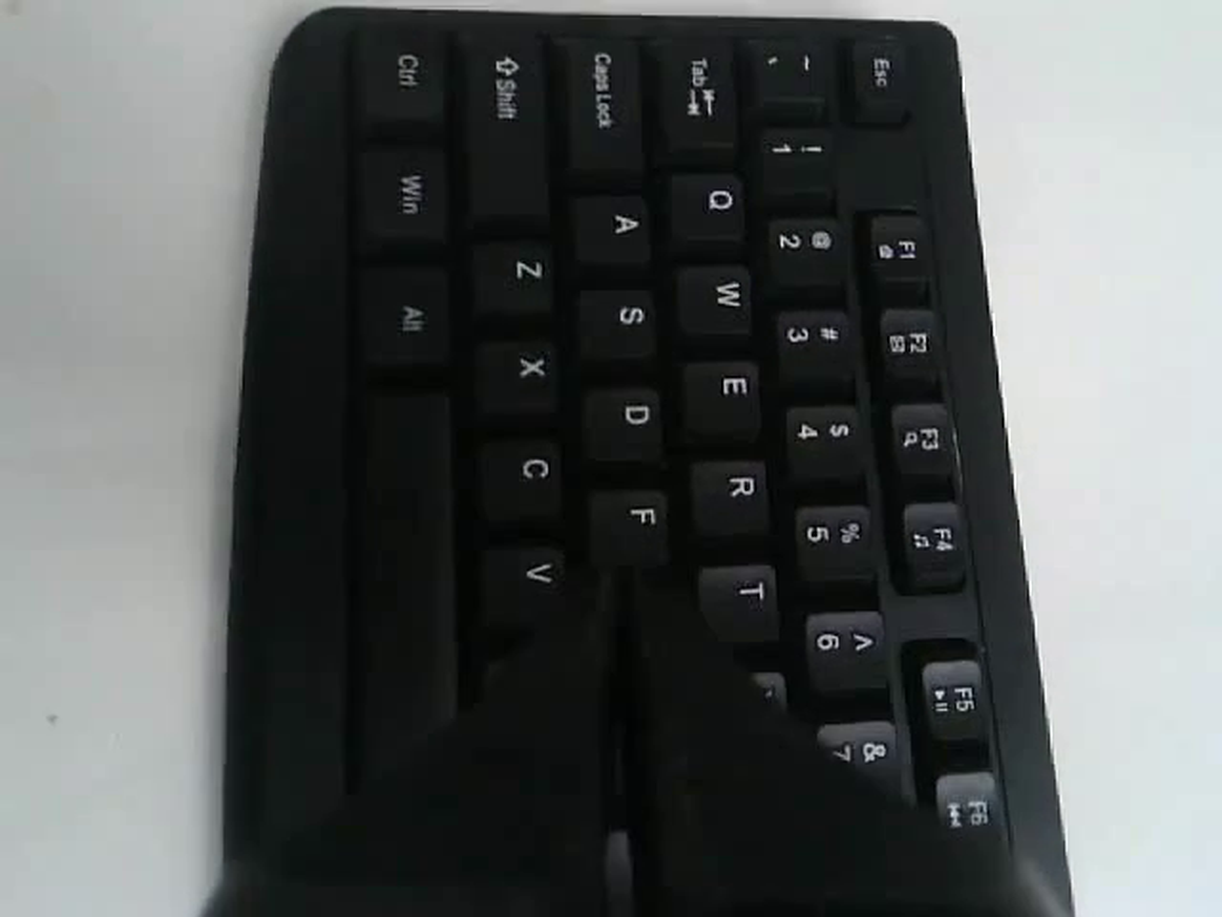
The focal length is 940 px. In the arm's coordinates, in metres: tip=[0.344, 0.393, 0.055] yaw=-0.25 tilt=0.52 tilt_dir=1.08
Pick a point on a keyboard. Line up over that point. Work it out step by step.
Keyboard: pixel (617, 291)
Where the gripper would land: (579, 651)
Offset right in the image ≈ 0.007 m
Offset up in the image ≈ 0.066 m
Image right, in the arm's axes = (cos(yaw), sin(yaw)) = (cos(-0.25), sin(-0.25)) = (0.969, -0.247)
Image up, in the arm's axes = (-sin(yaw), cos(yaw)) = (0.247, 0.969)
Move = offset right * image right + offset up * image up = 0.007 * (0.969, -0.247) + 0.066 * (0.247, 0.969) = (0.023, 0.062) m
Target = tip + move = (0.344, 0.393) + (0.023, 0.062) = (0.367, 0.455) m
Distance to move = sqrt(0.023^2 + 0.062^2) = 0.066 m
Lined up before moving (within 0.02 m)? 0.066 >= 0.02, so no
